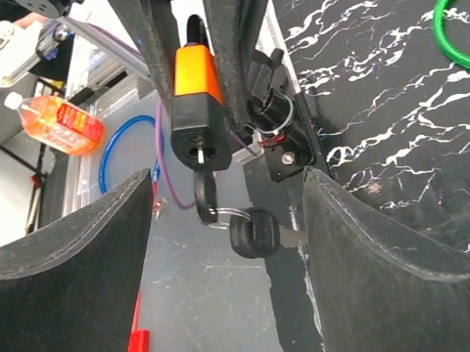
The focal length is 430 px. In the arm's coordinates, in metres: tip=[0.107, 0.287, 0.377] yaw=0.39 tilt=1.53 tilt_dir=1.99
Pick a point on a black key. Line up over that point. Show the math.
Black key: pixel (254, 234)
Going straight down, the gripper lands at: (460, 330)
Error right in the picture ≈ -0.015 m
Error up in the picture ≈ -0.003 m
Picture right, in the arm's axes = (cos(yaw), sin(yaw)) = (cos(0.39), sin(0.39)) = (0.925, 0.380)
Picture up, in the arm's axes = (-sin(yaw), cos(yaw)) = (-0.380, 0.925)
Move = error right × picture right + error up × picture up = -0.015 × (0.925, 0.380) + (-0.003) × (-0.380, 0.925) = (-0.013, -0.008) m
Target = tip + move = (0.107, 0.287) + (-0.013, -0.008) = (0.094, 0.279) m
Distance to move = √((-0.013)² + (-0.008)²) = 0.015 m
Lined up before the move (within 0.02 m)? 0.015 < 0.02, so yes
